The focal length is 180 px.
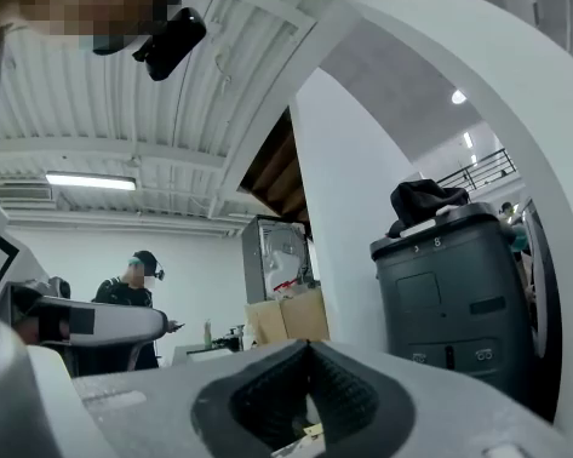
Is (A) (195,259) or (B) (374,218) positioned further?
(A) (195,259)

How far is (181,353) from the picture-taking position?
1048mm

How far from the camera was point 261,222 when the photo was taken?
1817 mm

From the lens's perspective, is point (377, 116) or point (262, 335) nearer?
point (262, 335)

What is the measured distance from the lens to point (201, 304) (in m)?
2.75

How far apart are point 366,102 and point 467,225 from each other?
492.5 cm

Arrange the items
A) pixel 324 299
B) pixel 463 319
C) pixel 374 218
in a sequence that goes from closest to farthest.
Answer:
pixel 463 319, pixel 324 299, pixel 374 218

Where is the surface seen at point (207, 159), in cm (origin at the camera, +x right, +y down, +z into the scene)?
(-94.1, -83.6, 210.0)

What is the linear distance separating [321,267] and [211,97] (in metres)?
1.79

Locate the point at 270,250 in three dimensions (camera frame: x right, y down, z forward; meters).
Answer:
(-0.151, 0.199, 1.739)

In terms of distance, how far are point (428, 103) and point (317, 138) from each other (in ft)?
16.70

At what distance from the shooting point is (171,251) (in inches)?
113.05

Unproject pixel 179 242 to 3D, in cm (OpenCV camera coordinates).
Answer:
(-185.7, 21.1, 300.8)

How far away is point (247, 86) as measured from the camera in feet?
4.83

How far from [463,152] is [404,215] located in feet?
20.64

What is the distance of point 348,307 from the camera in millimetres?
788

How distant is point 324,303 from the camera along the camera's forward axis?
2.749 feet

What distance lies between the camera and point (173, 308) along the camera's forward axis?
2.50 metres

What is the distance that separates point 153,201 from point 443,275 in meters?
3.63

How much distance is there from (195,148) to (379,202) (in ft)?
6.80

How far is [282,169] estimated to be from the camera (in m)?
2.25

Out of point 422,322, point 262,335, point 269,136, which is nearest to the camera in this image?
point 422,322

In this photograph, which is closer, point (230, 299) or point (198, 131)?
point (198, 131)
